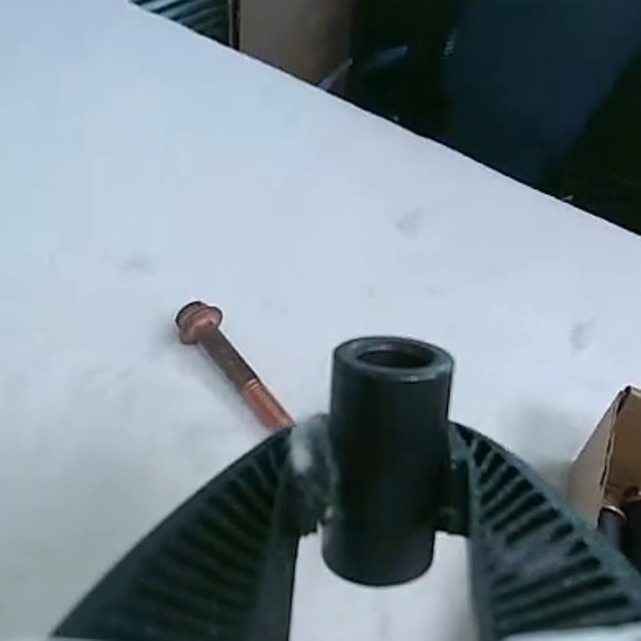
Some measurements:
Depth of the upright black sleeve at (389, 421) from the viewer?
11.6 centimetres
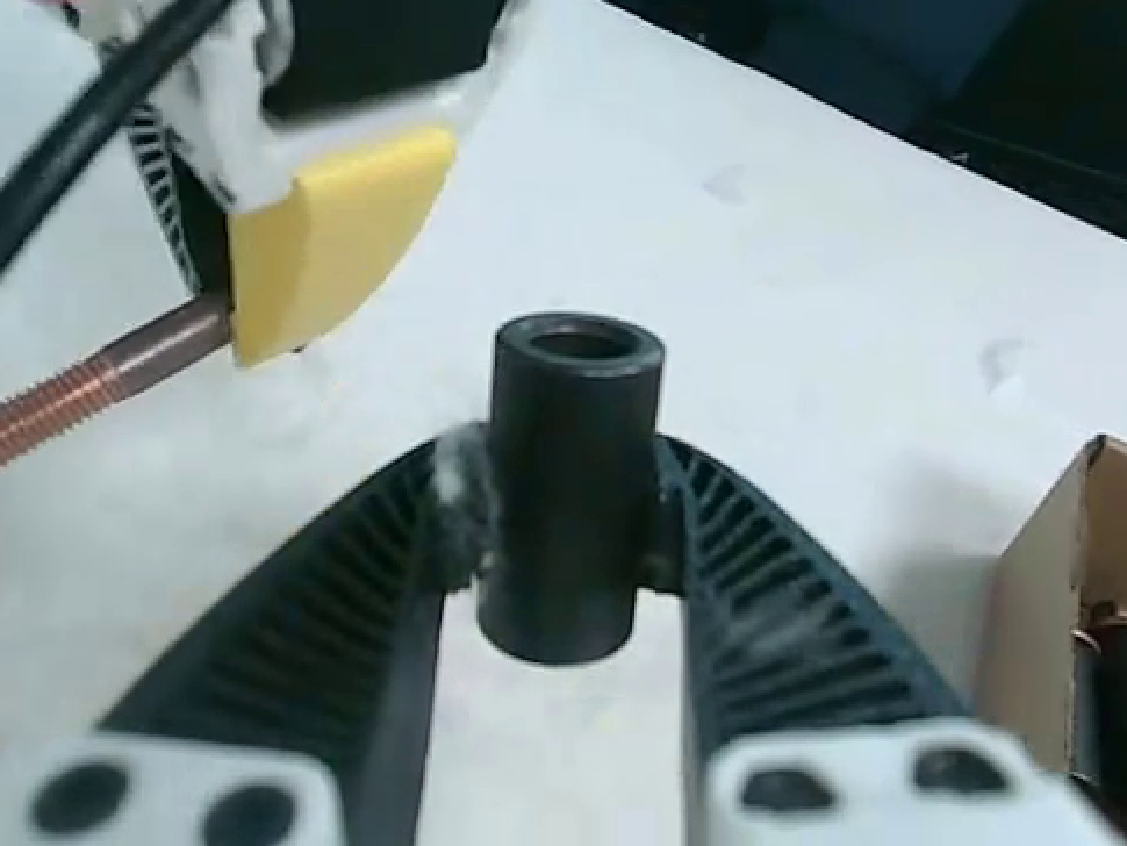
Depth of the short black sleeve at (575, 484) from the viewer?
11.7 centimetres
